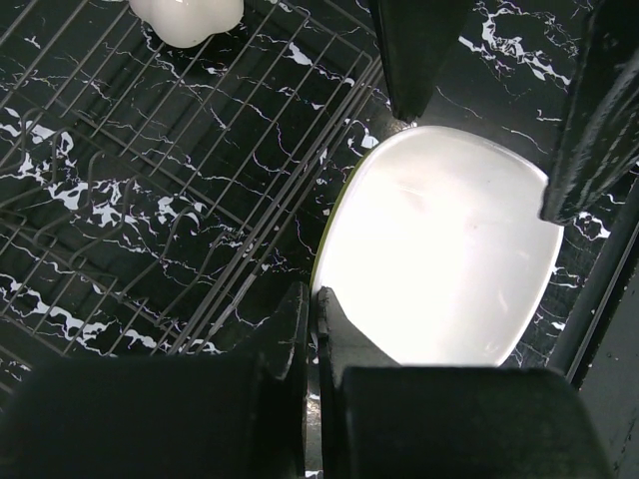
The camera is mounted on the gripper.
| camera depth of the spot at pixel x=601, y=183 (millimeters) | 114 |
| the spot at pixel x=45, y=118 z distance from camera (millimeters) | 350 |
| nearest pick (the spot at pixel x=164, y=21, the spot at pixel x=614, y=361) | spot at pixel x=164, y=21 |
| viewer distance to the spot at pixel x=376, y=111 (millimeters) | 376 |
